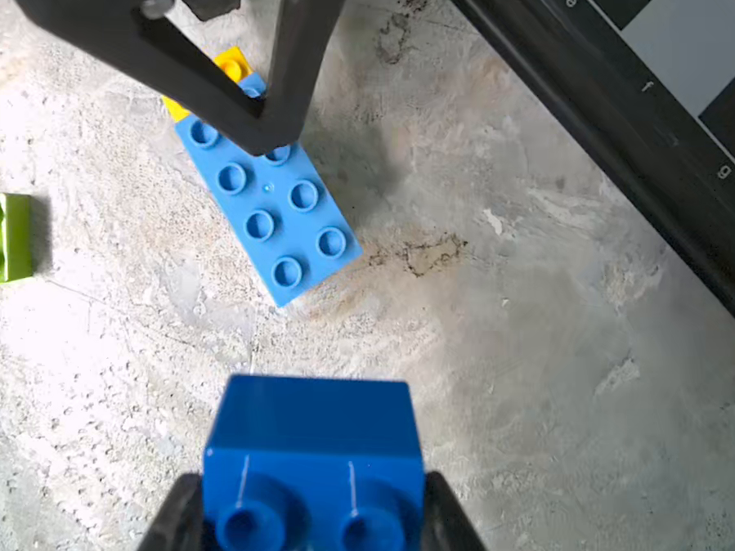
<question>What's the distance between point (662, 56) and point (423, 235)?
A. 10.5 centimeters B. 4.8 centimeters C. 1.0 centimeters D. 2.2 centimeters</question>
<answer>A. 10.5 centimeters</answer>
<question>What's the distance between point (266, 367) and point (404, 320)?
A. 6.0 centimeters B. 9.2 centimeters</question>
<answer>A. 6.0 centimeters</answer>
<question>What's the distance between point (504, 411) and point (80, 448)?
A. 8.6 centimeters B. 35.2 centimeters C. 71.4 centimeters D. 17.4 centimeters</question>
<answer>D. 17.4 centimeters</answer>
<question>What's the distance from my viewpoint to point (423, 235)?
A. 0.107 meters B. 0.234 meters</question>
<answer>B. 0.234 meters</answer>
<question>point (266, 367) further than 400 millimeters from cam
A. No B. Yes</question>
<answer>A. No</answer>
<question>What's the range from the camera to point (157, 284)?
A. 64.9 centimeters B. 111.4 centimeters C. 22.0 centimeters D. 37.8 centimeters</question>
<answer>C. 22.0 centimeters</answer>
